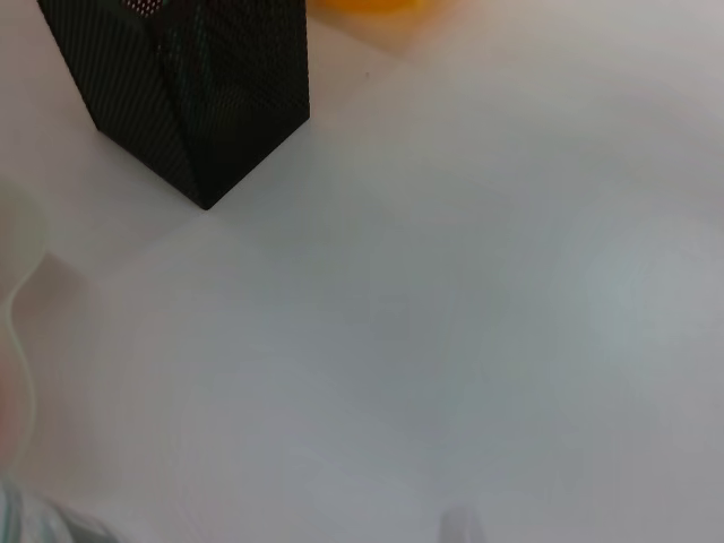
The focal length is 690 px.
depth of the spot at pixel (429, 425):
0.26 m
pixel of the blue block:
no blue block in view
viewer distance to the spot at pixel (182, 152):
0.27 m
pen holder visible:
yes
